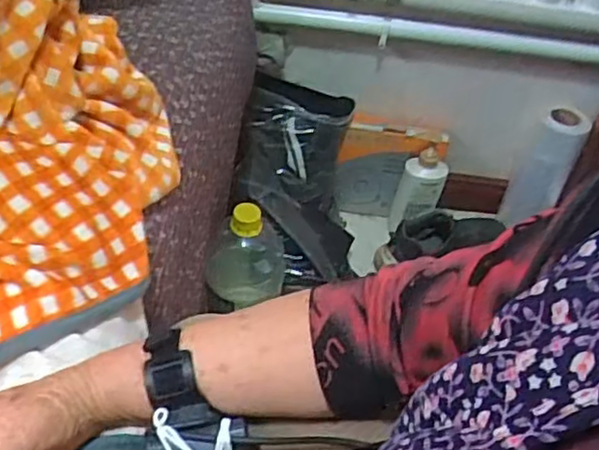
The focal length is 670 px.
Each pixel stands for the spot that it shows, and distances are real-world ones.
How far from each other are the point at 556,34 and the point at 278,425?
841mm

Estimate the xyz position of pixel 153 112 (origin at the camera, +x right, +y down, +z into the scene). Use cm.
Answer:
(-14.9, -11.5, 67.8)

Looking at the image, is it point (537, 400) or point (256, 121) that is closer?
point (537, 400)

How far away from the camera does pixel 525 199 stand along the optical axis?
1247mm

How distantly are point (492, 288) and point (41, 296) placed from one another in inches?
12.45

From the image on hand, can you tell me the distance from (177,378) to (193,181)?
336mm

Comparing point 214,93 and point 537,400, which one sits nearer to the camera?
point 537,400

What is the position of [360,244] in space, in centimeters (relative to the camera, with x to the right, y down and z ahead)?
(11.8, 3.7, 127.6)

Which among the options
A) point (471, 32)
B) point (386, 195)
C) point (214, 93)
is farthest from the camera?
point (386, 195)

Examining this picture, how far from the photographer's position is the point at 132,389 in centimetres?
46.2

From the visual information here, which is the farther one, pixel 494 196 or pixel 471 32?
pixel 494 196

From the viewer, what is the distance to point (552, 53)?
1094 mm

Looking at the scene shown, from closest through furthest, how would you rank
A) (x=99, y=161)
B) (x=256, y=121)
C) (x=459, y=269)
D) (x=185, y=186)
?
(x=459, y=269) < (x=99, y=161) < (x=185, y=186) < (x=256, y=121)

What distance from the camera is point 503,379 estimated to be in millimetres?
250

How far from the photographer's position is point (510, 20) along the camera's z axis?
1056 millimetres

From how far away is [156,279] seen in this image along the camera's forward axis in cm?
64.0

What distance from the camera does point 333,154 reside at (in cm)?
123.8

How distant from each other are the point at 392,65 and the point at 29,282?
2.755 feet

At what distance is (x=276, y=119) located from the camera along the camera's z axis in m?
1.188

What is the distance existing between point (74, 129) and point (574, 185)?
36.18 inches

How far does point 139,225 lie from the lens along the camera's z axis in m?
0.545

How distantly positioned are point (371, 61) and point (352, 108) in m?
0.092

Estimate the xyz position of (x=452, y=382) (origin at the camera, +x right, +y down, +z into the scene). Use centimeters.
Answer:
(6.3, 6.5, 27.5)
